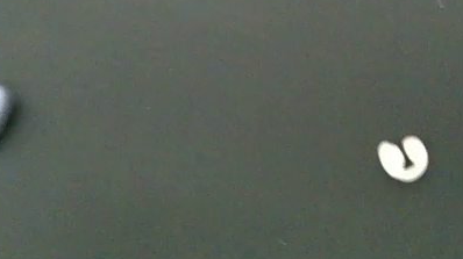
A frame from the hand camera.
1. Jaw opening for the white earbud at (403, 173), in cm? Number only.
2.9
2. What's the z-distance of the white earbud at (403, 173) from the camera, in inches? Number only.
12.2
